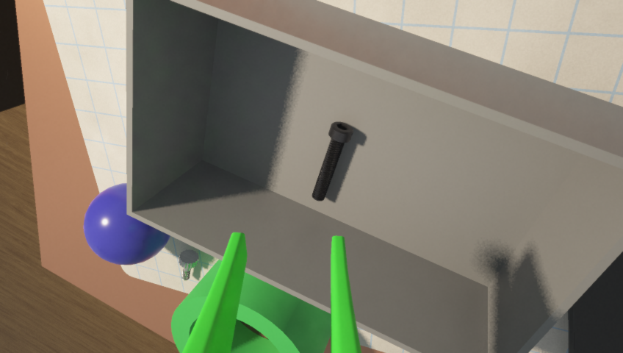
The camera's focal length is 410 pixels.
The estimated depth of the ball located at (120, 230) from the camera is 10.2 in.
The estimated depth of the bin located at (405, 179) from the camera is 8.9 in.
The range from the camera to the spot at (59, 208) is 14.2 in.
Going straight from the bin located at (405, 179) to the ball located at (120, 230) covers 7.0 in.
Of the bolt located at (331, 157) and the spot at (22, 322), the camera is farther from the spot at (22, 322).
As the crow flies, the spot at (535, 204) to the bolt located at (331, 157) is 4.1 in.
